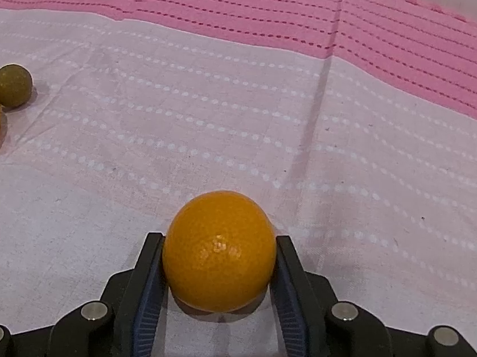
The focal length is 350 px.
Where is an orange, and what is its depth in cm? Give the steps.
Location: (221, 243)
Edge pixels: (163, 251), (275, 251)
Size in pixels = 275 − 163 = 112 px
Actual size ≈ 3.4 cm
Depth = focal length × actual size / size in pixels = 350 × 3.4 / 112 = 10.6 cm
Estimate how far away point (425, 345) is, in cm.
6.5
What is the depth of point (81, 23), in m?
0.230
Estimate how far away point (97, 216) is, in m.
0.135
